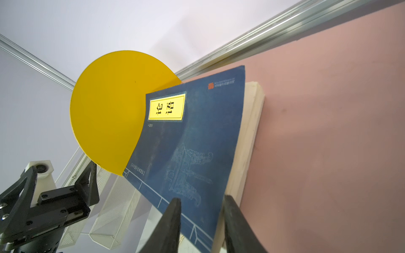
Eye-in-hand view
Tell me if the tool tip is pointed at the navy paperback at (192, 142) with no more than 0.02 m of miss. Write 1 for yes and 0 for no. 1
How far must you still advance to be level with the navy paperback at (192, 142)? 5.5 cm.
